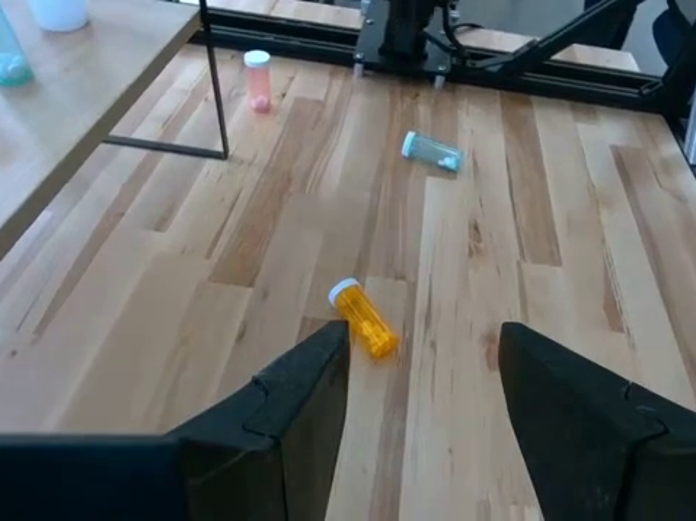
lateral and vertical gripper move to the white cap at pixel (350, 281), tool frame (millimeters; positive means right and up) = [-42, -81]
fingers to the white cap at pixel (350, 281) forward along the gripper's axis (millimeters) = 236
